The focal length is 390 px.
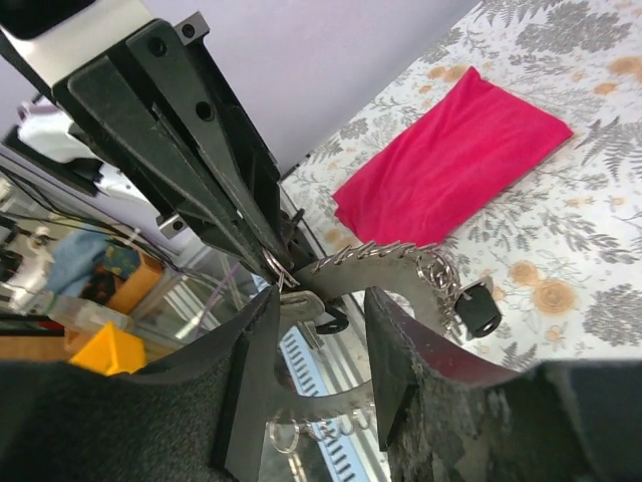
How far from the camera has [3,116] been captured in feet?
1.961

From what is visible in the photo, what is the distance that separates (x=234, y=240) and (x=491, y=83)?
0.582 metres

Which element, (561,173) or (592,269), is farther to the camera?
(561,173)

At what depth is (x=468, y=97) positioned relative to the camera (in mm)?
587

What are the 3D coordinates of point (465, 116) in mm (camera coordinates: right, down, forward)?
(209, -190, 577)

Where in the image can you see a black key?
[479, 309]

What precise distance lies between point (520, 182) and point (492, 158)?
0.048m

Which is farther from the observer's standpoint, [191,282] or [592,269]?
[191,282]

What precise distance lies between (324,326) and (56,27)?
17.5cm

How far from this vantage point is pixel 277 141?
0.809 meters

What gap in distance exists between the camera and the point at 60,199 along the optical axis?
69.0 cm

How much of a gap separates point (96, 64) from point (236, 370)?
15.2 centimetres

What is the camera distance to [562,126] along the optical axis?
479 millimetres

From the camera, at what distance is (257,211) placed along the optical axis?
170mm

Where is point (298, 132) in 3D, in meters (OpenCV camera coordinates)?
(-0.054, -0.236, 0.816)

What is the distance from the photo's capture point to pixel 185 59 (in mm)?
171

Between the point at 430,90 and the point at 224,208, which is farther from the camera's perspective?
the point at 430,90

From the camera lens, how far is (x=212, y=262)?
0.805 metres

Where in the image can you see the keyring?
(387,253)
